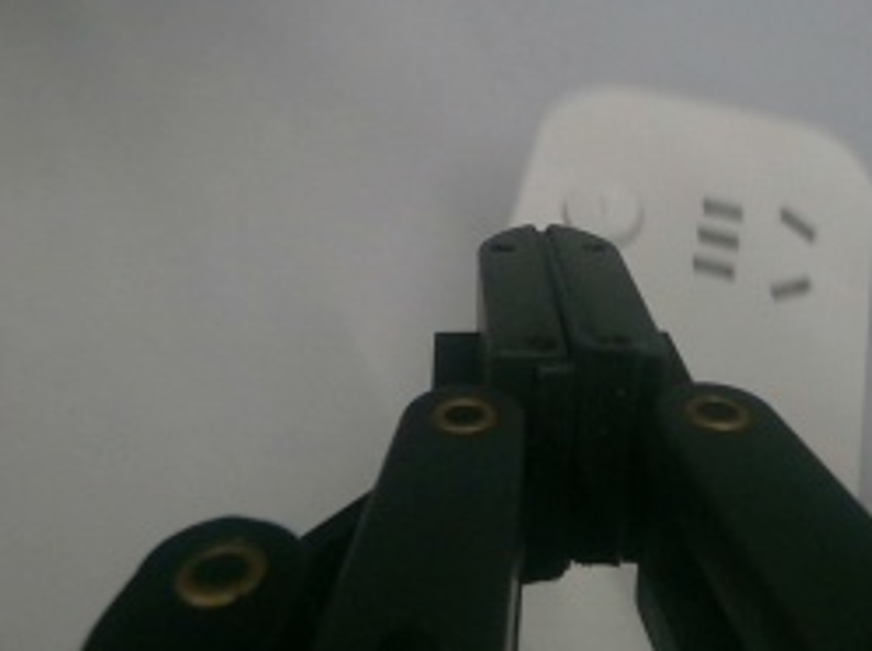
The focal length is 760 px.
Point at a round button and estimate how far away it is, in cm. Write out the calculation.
Location: (600, 204)
Edge pixels: (570, 195), (638, 222)
Span in pixels = sqrt((638 - 570)^2 + (222 - 195)^2) = 73 px
Real span: about 1.4 cm
Depth = focal length * real span / span in pixels = 760 * 1.4 / 73 = 14.6 cm
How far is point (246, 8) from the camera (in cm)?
21.9
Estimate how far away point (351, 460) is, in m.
0.16
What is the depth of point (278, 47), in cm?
21.2
